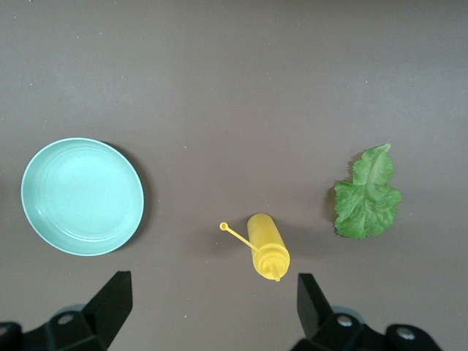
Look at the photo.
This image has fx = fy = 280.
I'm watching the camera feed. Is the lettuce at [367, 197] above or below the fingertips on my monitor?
above

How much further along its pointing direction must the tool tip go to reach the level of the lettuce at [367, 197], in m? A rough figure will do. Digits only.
0.31

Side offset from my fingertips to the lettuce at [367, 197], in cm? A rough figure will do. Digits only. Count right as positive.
+24

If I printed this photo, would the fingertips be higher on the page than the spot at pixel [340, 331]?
yes

